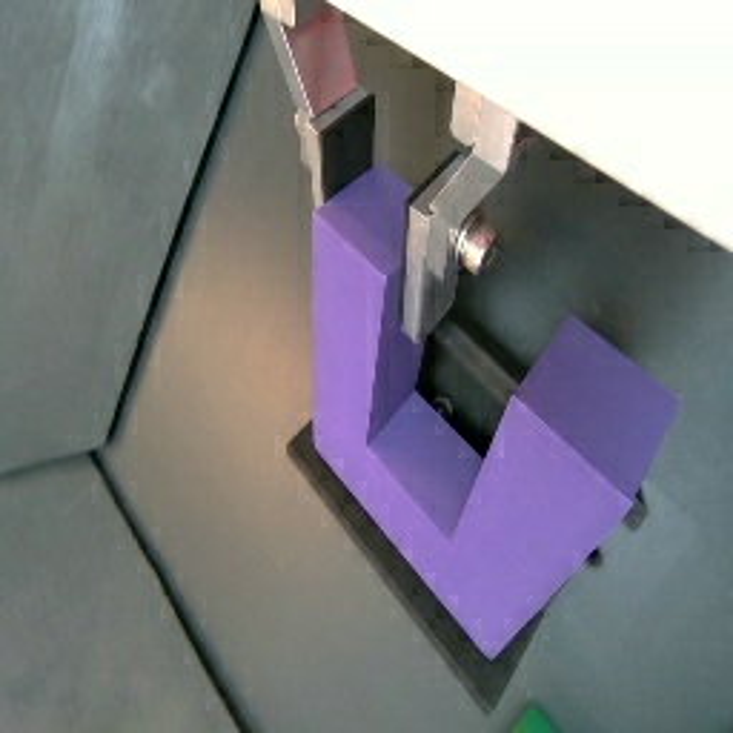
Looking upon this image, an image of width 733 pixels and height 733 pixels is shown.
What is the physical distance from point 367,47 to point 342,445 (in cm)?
15.5

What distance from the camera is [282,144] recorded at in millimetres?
257

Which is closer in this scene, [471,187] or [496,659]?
[471,187]

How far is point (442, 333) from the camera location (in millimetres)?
163

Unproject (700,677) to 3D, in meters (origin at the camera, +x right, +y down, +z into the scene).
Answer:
(0.129, 0.089, 0.168)

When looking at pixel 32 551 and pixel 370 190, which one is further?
pixel 32 551

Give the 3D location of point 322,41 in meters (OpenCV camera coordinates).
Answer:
(-0.010, -0.067, 0.122)

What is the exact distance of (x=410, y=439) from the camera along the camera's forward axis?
175 mm

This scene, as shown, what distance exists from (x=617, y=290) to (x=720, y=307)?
3.4 cm

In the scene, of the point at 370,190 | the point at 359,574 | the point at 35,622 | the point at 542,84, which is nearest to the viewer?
the point at 542,84

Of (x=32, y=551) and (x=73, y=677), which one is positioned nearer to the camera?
(x=73, y=677)

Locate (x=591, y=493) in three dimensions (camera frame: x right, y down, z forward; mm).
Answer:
(53, 22, 101)

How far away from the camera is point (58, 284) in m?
0.290

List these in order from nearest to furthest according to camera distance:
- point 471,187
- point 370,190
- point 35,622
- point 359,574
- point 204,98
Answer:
point 471,187, point 370,190, point 359,574, point 204,98, point 35,622

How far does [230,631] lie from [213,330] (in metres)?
0.145

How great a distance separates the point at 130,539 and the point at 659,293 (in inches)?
13.27

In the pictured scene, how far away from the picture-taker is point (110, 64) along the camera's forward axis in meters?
0.254

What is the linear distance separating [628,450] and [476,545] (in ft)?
0.189

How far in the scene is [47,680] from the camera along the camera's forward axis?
0.279 m

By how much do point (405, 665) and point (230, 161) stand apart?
0.239m

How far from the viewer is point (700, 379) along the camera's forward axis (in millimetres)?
166

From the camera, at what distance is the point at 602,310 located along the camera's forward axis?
0.595ft

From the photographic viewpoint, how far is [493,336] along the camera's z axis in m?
0.202
